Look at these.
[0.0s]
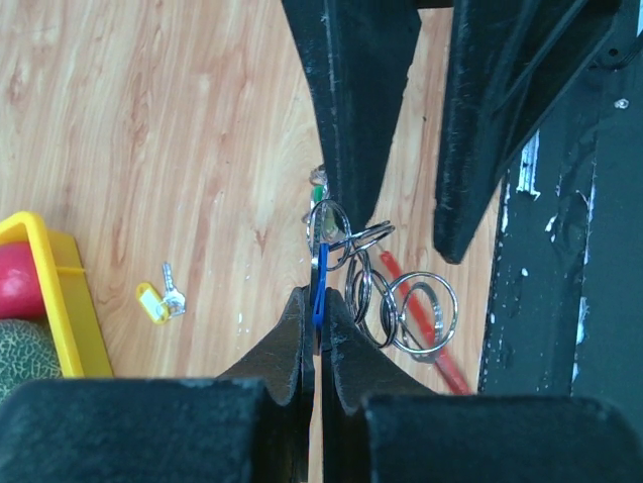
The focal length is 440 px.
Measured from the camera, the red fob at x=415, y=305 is 362 millimeters away.
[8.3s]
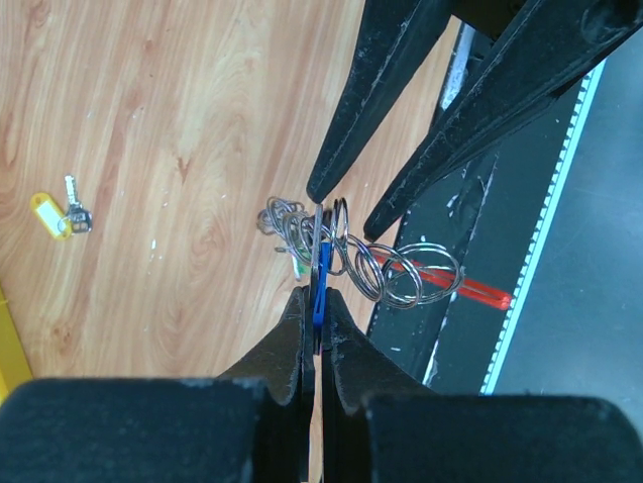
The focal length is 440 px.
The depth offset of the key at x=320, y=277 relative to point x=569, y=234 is -284 millimeters.
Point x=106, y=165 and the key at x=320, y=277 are 349 millimeters apart.
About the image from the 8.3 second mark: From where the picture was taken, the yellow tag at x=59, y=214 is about 393 millimeters away.
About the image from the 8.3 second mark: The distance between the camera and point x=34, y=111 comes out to 390 millimeters.
